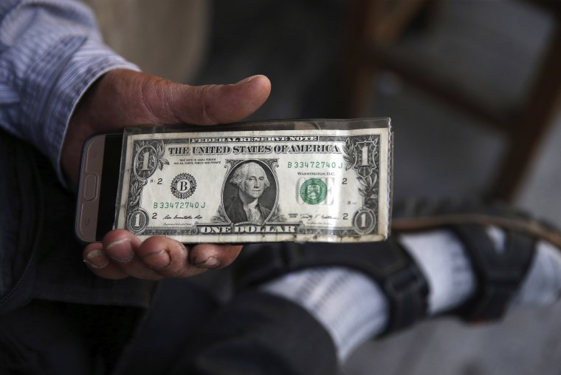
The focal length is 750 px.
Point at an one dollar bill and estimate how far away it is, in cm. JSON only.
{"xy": [259, 183], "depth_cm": 43.1}
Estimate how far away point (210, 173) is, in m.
0.437
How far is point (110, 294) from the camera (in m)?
0.421
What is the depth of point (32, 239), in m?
0.419
